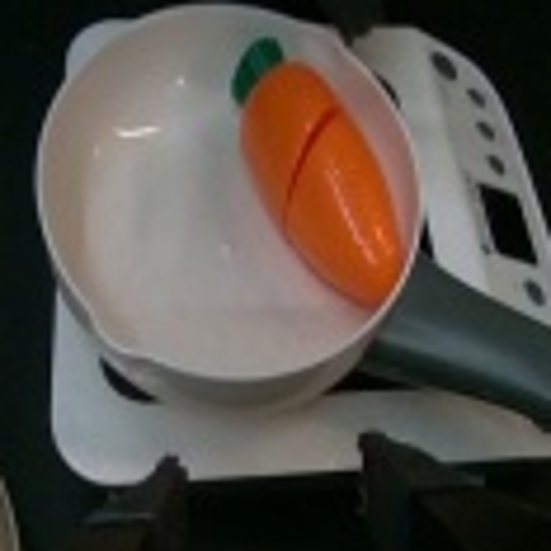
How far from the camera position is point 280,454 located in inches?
8.60

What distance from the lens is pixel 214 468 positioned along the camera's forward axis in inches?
8.39

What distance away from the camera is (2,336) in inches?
10.35

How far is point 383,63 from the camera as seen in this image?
313 millimetres

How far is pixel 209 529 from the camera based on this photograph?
0.776ft

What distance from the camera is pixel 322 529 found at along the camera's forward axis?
0.24 m

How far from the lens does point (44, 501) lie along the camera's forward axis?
234 mm
